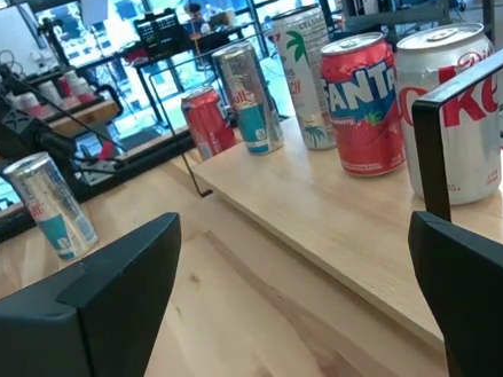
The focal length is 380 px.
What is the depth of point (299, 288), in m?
0.323
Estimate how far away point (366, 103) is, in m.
0.326
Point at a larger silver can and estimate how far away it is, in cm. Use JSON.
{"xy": [32, 174], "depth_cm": 44.0}
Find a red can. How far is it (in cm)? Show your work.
Position in the image: (213, 135)
Edges: (189, 129), (223, 115)
Apparent size = sqrt((223 - 189)^2 + (129 - 115)^2) = 37 px
Real size: about 5.8 cm
Depth = focal length * real size / apparent size = 380 * 5.8 / 37 = 59.6 cm
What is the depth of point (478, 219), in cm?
26.9
